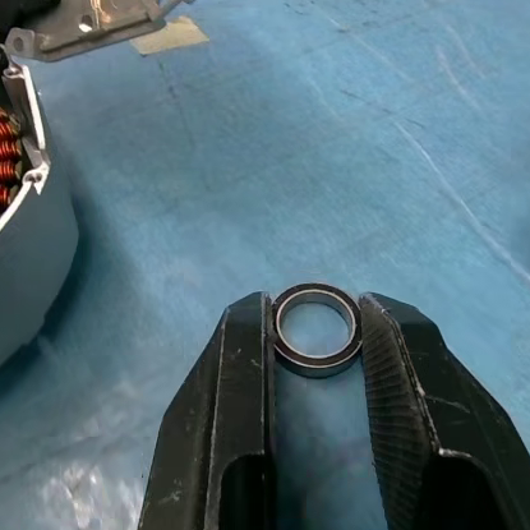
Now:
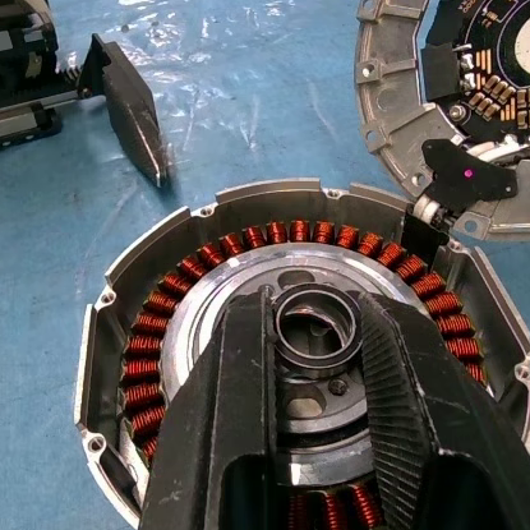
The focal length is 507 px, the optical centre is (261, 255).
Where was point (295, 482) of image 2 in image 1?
out of view
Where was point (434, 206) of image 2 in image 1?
out of view
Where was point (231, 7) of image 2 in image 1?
out of view
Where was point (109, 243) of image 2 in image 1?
out of view
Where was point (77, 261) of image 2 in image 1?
out of view
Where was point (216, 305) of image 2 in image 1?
out of view
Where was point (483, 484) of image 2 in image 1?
on the gripper
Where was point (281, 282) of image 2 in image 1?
out of view
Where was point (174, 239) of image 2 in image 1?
out of view
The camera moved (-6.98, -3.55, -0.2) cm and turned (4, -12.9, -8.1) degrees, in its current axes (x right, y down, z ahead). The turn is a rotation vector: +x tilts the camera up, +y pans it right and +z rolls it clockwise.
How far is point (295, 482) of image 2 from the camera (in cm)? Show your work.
In image 1: out of view, so can't triangulate
Depth ≈ 8.5 cm
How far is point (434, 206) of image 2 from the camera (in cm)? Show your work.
In image 1: out of view, so can't triangulate
Depth ≈ 12.4 cm
